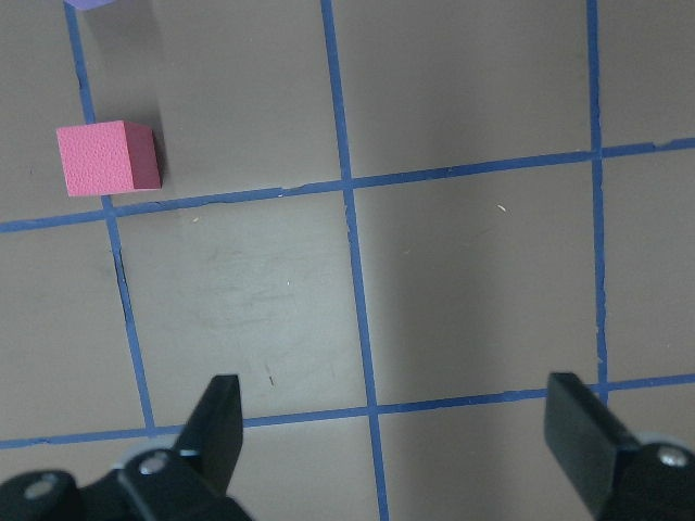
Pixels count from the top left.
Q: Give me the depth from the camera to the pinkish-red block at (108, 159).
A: The distance between the lens and the pinkish-red block at (108, 159) is 17.4 inches.
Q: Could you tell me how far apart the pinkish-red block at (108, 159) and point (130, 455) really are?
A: A straight line from the pinkish-red block at (108, 159) to point (130, 455) would be 12.8 inches long.
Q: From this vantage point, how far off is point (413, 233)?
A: The distance between the lens and point (413, 233) is 19.9 inches.
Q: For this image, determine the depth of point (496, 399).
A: The distance between the lens and point (496, 399) is 21.1 inches.
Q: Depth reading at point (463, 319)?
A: The picture puts point (463, 319) at a depth of 20.5 inches.
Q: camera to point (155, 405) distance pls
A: Along the camera's viewing axis, point (155, 405) is 21.5 inches out.
